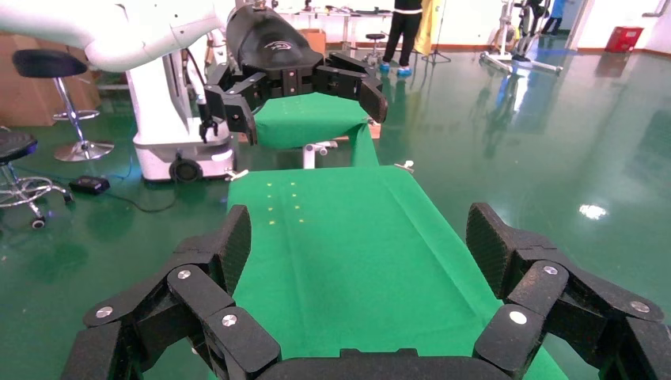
[request] is pixel column 278, row 255 more distant from the lens than pixel column 565, row 273
[reply] Yes
[request] From this vantage point, how far off is pixel column 271, row 194, in cm? Answer in a sentence.
[reply] By my estimate, pixel column 271, row 194 is 91.0 cm from the camera.
[request] Work out how far pixel column 131, row 305 is from the camera's viewpoint. In cm, please. Answer in a sentence.
[reply] Along the camera's viewing axis, pixel column 131, row 305 is 8.9 cm out.
